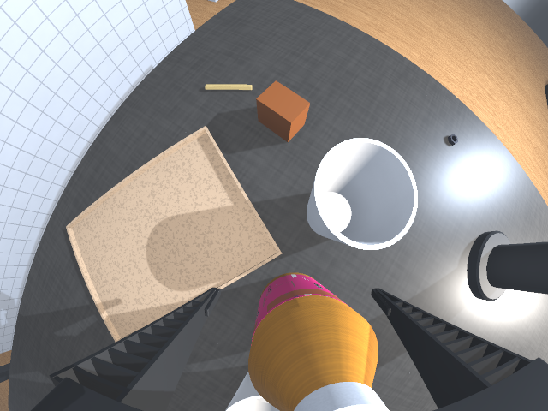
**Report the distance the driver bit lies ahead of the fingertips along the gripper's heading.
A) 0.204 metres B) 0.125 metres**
B)

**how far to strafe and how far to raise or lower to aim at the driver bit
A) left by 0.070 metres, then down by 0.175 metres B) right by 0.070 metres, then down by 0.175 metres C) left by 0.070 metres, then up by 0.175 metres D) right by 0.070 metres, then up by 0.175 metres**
C)

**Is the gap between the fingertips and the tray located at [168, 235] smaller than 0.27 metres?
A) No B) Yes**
B)

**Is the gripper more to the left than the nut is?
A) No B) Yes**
B)

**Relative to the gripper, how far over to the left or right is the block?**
Left by 0.010 metres

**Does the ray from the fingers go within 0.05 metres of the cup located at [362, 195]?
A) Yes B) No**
B)

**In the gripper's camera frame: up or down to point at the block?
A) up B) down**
A)

